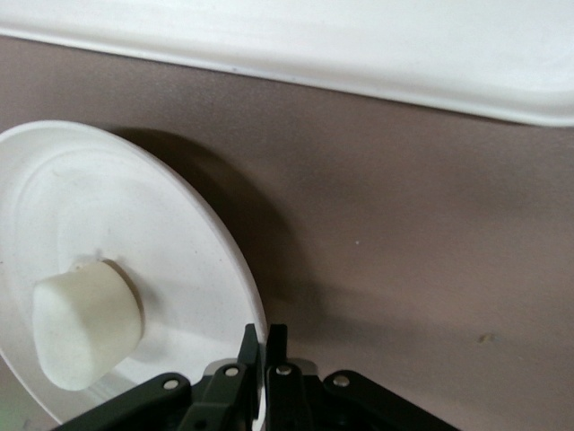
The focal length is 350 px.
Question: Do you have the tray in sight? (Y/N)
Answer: Y

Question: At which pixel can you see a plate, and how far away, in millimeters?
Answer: <170, 242>, 167 mm

